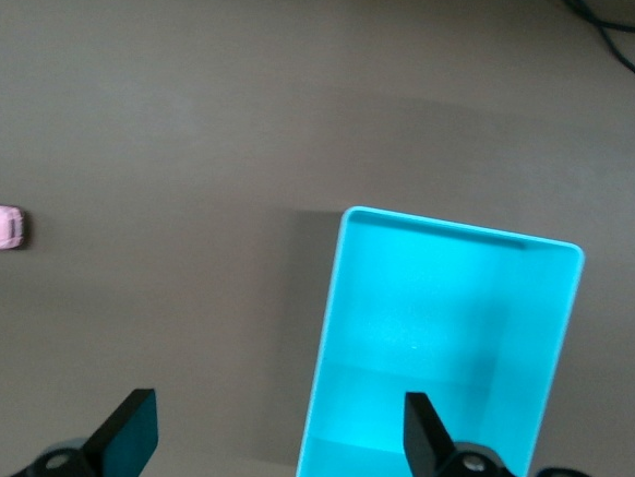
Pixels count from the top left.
Pixel (295, 63) is how far from the camera? Use m. ~0.494 metres
Range to pixel (127, 114)? Use m. ~0.502 metres
Camera-to-pixel (193, 12) range? Use m. ~0.490 metres
Pixel (140, 372): less than 0.3 metres from camera? No
Pixel (81, 360) — depth? Use m. ~0.535 metres
how about pixel (49, 84), is it farther than 0.88 metres from the camera No
